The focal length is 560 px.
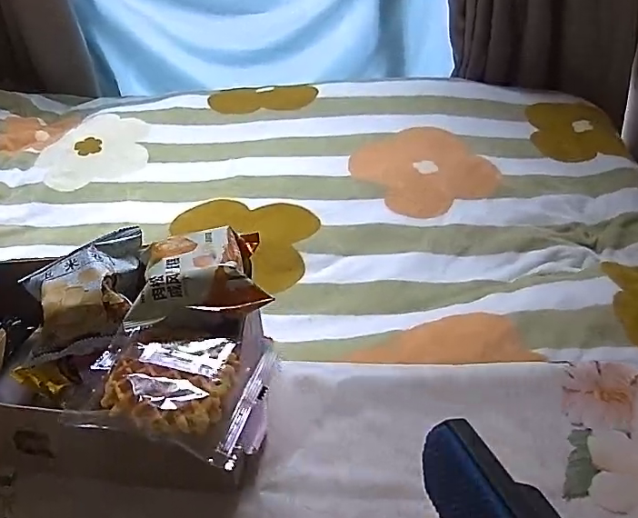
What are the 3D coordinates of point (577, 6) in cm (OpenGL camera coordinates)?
(71.4, 64.3, -125.2)

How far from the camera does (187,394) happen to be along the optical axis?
1.115 ft

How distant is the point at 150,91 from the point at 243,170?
783 millimetres

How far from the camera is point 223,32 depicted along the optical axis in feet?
5.120

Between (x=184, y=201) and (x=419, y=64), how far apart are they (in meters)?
0.932

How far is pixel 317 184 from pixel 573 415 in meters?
0.714

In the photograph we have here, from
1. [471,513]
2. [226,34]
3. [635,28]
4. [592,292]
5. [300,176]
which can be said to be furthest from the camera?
[226,34]

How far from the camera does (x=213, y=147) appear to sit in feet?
3.881

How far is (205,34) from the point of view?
5.148 ft

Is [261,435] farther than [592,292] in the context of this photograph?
No

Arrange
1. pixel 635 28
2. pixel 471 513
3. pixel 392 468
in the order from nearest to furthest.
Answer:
pixel 471 513 < pixel 392 468 < pixel 635 28

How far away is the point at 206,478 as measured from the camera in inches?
15.73

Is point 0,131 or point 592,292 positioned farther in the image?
point 0,131

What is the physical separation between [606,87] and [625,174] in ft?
1.543

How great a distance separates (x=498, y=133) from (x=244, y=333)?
3.110 ft

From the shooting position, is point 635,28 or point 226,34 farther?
point 226,34

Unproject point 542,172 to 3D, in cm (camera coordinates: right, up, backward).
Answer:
(45.6, 17.0, -105.5)

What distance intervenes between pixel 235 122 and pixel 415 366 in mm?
896

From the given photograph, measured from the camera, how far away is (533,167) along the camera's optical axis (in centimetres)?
106.9

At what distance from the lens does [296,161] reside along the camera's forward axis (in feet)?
3.697

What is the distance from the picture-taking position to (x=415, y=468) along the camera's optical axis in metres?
0.427

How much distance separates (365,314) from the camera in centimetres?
80.4

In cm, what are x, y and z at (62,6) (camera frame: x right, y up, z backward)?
(-71.7, 75.5, -139.5)
